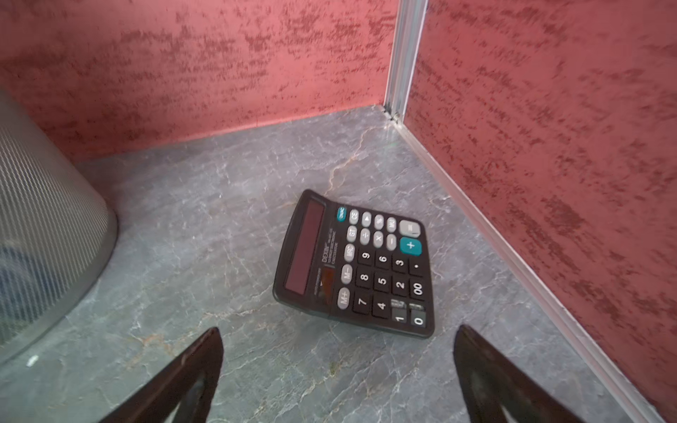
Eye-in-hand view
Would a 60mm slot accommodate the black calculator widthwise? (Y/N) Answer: N.
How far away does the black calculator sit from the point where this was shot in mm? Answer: ~229mm.
